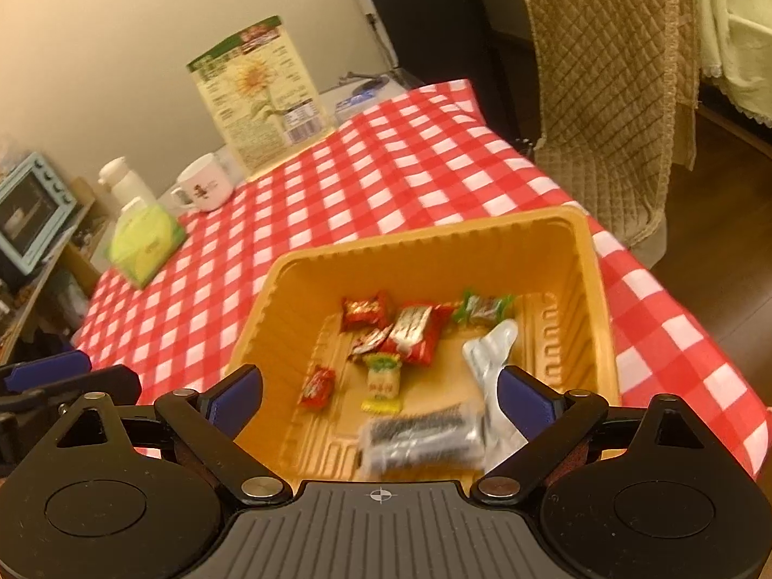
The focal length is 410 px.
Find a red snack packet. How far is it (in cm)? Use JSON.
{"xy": [316, 393], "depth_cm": 31.1}
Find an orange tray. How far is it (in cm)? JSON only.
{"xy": [538, 257], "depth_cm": 29.3}
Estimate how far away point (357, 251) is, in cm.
33.9
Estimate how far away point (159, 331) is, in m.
0.505
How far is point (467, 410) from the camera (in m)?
0.253
